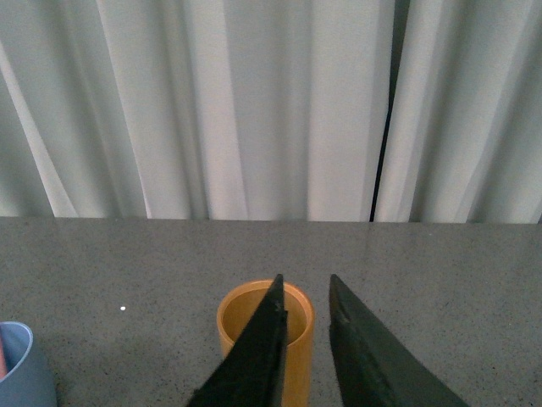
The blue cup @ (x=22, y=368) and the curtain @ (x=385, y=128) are 57.8 cm apart.
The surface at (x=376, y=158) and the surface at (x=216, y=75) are 30.3 cm apart.
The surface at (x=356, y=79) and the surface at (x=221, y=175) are 27.6 cm apart.
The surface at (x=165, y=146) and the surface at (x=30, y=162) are 27.5 cm apart.
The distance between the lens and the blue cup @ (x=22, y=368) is 28.0 cm.
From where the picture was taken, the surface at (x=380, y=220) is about 64.9 cm away.
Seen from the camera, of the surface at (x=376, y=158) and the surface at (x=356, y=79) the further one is the surface at (x=376, y=158).
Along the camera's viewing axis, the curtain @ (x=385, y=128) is 58.6 cm out.
